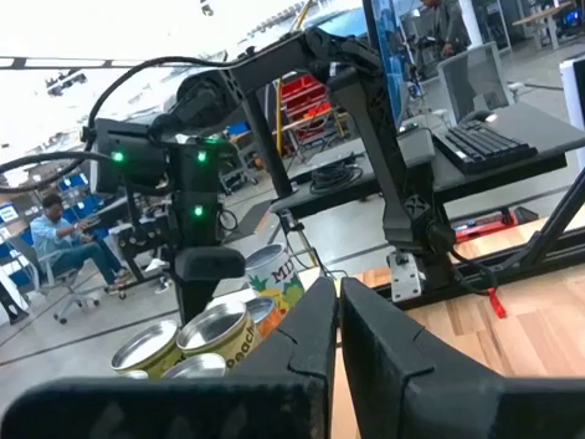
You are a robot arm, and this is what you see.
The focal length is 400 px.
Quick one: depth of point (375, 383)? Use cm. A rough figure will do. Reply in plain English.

In camera coordinates, point (375, 383) has a depth of 7 cm.

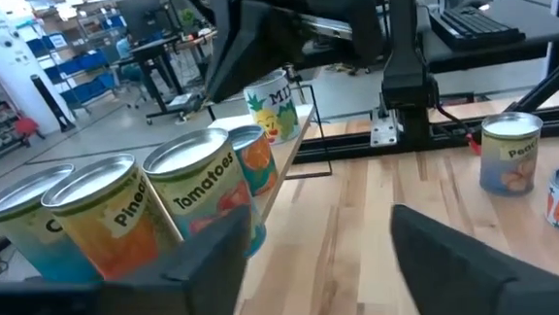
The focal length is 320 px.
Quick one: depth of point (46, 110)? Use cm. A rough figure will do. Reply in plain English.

In camera coordinates, point (46, 110) has a depth of 488 cm.

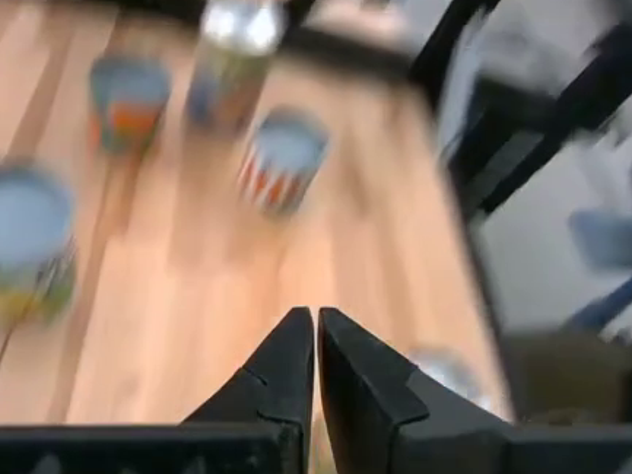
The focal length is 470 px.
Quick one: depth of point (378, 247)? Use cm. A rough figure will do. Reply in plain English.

In camera coordinates, point (378, 247) has a depth of 42 cm.

